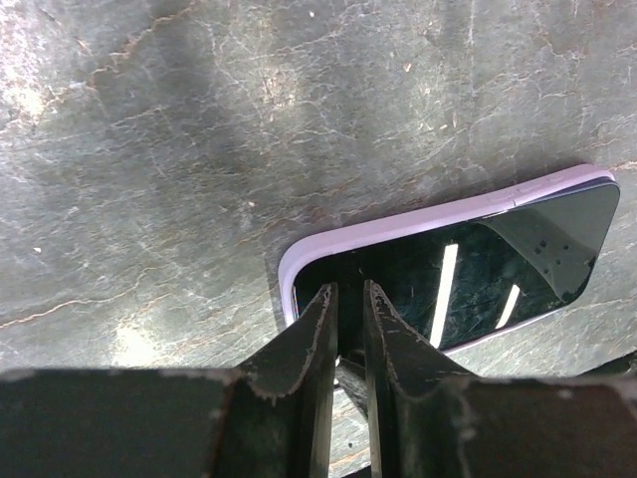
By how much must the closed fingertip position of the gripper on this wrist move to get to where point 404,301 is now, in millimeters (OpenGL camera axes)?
(23, -6, -19)

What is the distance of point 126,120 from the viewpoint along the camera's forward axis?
0.113 meters

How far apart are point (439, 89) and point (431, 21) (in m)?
0.021

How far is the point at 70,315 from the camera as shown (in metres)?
0.135

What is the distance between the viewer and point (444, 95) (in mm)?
138

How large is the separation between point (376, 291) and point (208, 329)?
6.3 centimetres

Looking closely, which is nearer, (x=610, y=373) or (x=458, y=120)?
(x=458, y=120)

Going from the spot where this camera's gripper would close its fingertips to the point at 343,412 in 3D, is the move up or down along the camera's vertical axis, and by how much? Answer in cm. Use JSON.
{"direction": "down", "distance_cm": 6.7}

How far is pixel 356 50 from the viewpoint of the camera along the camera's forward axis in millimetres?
122

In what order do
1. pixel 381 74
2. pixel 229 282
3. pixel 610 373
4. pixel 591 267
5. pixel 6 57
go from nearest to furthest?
pixel 6 57 < pixel 381 74 < pixel 229 282 < pixel 591 267 < pixel 610 373

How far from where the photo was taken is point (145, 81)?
0.358ft

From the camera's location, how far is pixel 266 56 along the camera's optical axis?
115 millimetres

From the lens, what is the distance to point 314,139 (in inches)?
5.19

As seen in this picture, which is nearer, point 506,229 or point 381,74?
point 381,74

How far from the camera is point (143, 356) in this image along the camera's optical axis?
152mm

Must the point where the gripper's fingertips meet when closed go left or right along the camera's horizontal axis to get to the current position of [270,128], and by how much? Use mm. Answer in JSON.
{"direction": "left", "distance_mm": 25}

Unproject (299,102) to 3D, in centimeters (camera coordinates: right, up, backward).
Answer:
(-0.5, 3.9, -12.4)

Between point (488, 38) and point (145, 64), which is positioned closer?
point (145, 64)

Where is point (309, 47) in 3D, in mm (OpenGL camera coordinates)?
(-2, 52, -117)

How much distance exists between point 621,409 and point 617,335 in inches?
12.47

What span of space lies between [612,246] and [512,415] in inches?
9.47

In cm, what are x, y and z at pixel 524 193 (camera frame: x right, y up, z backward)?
(8.0, 1.8, -16.1)

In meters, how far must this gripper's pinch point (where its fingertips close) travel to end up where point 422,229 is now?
0.034

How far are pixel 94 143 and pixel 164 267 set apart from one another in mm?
42

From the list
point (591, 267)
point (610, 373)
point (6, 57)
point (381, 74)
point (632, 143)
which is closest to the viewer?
point (6, 57)

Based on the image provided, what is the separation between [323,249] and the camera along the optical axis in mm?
143

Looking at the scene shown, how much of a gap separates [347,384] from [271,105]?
0.099 meters
